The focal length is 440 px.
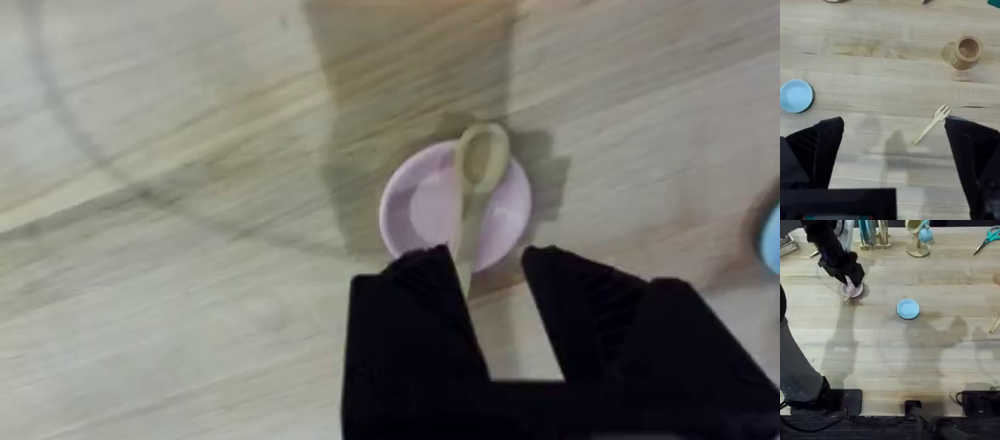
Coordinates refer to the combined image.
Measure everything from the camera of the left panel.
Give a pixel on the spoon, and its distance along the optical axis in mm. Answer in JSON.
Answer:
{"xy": [475, 178], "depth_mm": 216}

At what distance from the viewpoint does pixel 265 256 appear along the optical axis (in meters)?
0.246

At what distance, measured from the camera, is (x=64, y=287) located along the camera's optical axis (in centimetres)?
24.4

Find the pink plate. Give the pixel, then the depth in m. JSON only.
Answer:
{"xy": [421, 208], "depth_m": 0.235}

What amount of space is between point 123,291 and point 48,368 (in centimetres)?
8.0

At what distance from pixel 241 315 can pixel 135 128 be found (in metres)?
0.118

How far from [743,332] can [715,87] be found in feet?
0.634

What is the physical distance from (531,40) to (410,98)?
0.060m

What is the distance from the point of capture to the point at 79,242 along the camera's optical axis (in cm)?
23.1

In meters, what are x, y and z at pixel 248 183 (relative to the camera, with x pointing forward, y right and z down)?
(0.224, -0.070, -0.020)

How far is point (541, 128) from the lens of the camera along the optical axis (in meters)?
0.223

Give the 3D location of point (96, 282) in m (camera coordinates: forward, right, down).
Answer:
(0.244, -0.159, 0.031)

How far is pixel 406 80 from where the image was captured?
20.5 centimetres

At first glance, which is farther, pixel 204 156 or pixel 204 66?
pixel 204 156

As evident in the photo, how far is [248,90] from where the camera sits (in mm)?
201

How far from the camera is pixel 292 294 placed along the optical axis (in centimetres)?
26.0

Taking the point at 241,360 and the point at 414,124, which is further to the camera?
the point at 241,360

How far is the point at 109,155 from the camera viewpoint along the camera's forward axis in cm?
21.0
